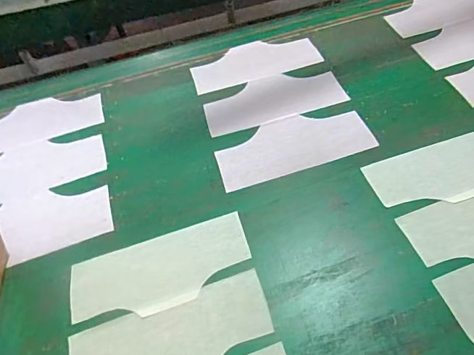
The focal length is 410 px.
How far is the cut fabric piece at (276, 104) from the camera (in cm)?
91.5
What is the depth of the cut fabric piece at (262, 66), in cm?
101.1
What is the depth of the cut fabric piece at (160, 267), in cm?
65.4
